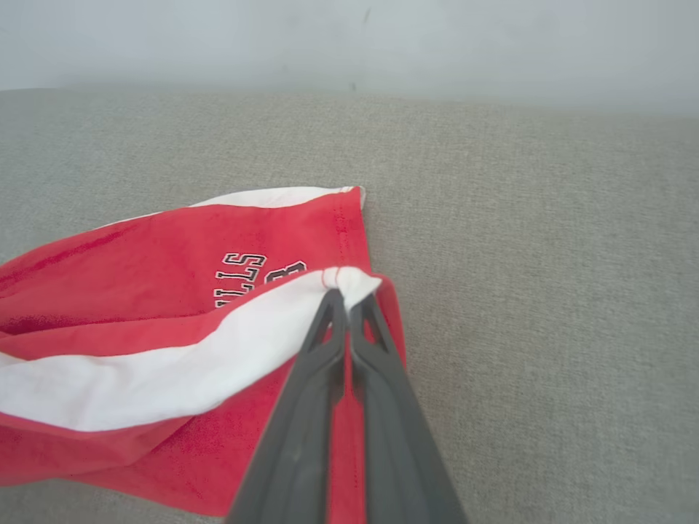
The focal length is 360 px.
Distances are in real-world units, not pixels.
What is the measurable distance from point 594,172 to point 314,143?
219 mm

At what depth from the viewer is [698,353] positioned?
0.613 ft

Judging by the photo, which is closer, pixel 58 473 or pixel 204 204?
pixel 58 473

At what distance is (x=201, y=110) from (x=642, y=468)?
0.430 m

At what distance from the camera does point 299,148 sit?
1.015ft

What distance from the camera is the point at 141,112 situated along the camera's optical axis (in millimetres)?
369

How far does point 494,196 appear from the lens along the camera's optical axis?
0.257m

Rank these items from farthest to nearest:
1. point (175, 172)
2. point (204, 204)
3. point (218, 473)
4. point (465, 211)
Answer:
point (175, 172), point (204, 204), point (465, 211), point (218, 473)

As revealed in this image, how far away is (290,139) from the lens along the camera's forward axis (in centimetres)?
31.8

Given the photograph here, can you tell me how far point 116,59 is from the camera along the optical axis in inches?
21.66

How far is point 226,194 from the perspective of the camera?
28.5cm

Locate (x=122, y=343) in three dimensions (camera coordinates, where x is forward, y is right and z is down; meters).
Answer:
(0.205, -0.132, 0.047)

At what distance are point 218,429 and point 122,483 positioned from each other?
68mm

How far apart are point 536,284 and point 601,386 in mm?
67

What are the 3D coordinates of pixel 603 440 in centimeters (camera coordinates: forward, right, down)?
(17.3, 13.4, 9.4)

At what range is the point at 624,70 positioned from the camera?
1.246ft

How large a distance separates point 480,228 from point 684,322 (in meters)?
0.131

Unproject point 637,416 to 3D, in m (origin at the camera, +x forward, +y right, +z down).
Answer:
(0.176, 0.154, 0.083)

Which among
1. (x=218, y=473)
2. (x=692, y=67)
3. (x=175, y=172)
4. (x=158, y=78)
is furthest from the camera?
(x=158, y=78)

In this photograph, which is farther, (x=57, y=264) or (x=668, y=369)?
(x=57, y=264)

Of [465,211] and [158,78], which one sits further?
[158,78]

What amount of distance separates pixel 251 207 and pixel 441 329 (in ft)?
0.538

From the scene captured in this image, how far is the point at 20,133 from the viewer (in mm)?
384
